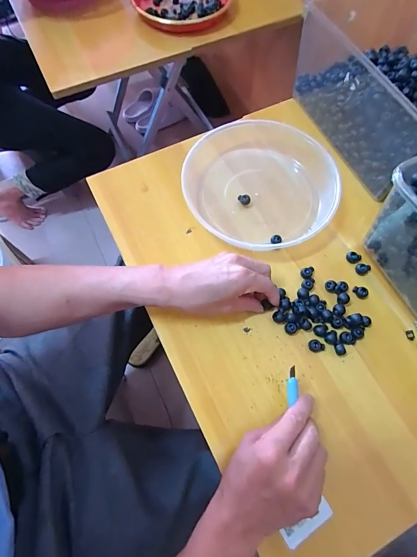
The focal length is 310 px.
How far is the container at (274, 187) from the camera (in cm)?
45.7
